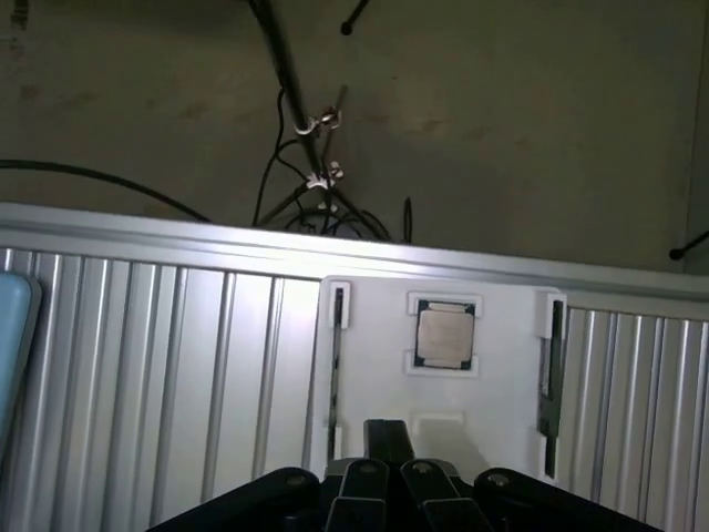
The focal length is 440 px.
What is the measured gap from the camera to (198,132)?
1206 millimetres

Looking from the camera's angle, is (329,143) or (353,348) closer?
(353,348)

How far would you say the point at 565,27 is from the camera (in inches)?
49.63

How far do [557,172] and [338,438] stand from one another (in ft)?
3.776

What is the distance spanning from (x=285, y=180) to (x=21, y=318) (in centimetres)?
93.3

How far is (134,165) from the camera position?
1.196m

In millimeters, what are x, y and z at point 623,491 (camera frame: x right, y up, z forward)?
(223, -183, 357)

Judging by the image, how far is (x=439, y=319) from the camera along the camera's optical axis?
0.337 meters

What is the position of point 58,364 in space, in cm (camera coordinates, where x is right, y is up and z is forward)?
(-24.0, -7.6, 35.1)

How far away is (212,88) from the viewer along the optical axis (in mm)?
1216

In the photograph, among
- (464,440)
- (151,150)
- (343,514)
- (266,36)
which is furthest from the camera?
(151,150)

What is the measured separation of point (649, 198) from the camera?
48.65 inches

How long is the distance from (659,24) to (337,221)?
115.0 centimetres

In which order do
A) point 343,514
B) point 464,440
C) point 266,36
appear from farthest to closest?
point 464,440 > point 266,36 > point 343,514

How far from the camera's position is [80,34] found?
47.99 inches

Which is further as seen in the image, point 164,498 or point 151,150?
point 151,150

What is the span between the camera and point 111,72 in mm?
1213

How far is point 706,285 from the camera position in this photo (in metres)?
0.362

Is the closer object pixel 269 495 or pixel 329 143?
pixel 269 495

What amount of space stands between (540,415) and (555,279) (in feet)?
0.362

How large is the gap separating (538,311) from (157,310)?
30.7cm

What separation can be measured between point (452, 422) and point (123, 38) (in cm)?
138.2

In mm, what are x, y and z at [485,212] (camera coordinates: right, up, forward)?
(368, 164, 1214)
